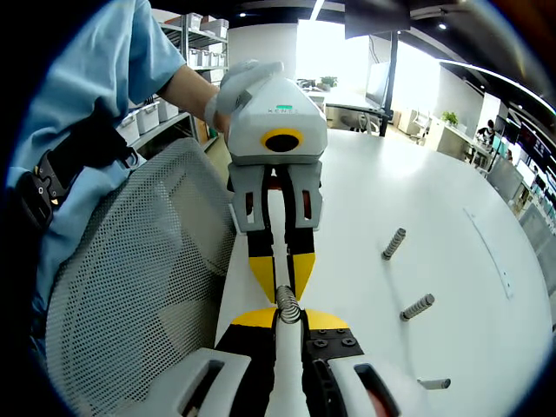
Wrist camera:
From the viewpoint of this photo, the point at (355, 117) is 238.2 centimetres away.
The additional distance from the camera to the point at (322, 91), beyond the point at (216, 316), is 243.8 centimetres.
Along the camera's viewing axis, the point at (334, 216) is 30.6 centimetres out.
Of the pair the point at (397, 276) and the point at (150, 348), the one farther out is the point at (397, 276).
